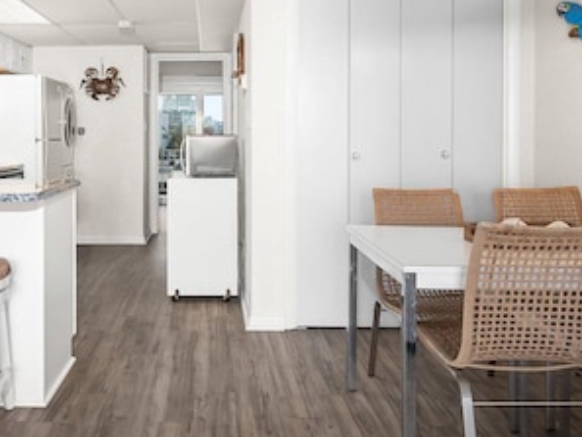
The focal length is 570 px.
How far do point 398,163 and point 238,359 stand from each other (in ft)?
4.91

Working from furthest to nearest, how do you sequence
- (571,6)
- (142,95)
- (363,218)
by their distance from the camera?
(142,95), (363,218), (571,6)

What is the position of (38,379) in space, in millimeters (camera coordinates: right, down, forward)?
(-1095, 685, 2434)

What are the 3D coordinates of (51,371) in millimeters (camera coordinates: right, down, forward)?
(-1089, 684, 2562)

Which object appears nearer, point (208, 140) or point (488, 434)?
point (488, 434)

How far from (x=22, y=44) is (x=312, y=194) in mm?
4092

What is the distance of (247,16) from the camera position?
3631mm

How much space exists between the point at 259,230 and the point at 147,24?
267cm

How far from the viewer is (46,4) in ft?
13.6

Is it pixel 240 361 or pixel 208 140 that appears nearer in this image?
pixel 240 361

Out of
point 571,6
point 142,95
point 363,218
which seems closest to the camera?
point 571,6

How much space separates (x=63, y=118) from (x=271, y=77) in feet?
9.89

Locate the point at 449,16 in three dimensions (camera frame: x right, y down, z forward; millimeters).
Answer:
(937, -1228, 3490)

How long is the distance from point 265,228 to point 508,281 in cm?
189

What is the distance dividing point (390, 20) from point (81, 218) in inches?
169

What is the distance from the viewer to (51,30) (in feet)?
16.7

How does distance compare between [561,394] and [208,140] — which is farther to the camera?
[208,140]

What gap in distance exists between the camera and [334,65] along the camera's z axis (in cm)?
345

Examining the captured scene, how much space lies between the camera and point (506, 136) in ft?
12.0

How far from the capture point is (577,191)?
285 cm

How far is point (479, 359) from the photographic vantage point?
76.1 inches

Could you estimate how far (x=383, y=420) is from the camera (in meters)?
2.56

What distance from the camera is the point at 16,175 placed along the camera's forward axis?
4881 mm
